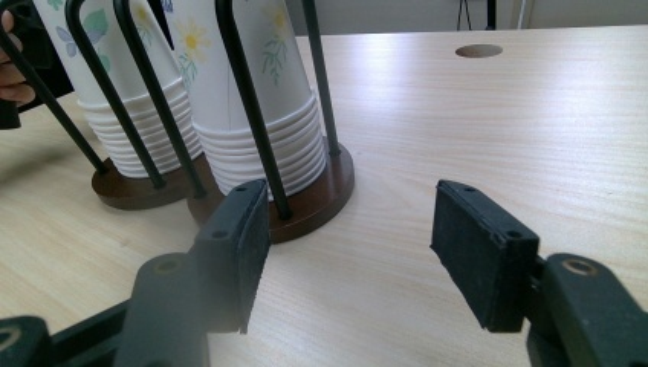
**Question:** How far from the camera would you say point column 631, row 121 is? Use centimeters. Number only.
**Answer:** 22.2

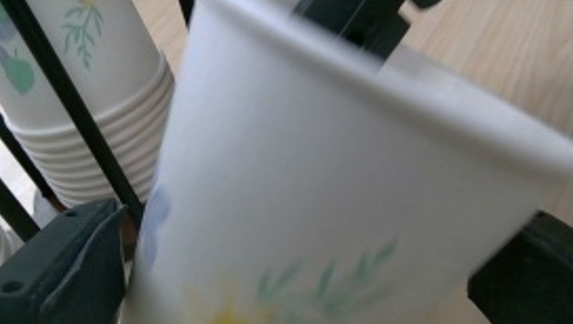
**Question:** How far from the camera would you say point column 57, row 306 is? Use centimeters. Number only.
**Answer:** 6.0

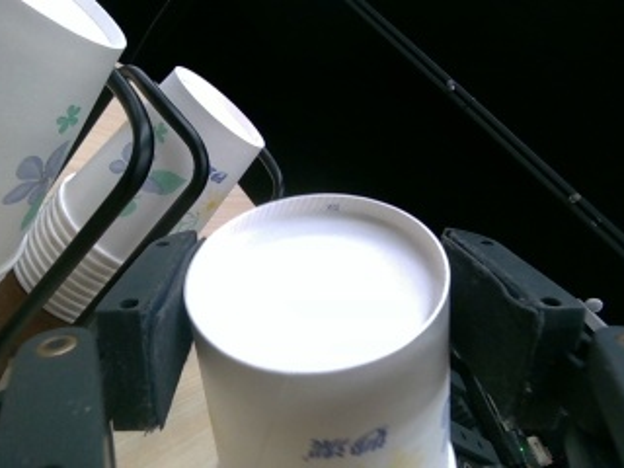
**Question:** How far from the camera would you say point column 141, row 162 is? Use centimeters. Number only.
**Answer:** 12.7

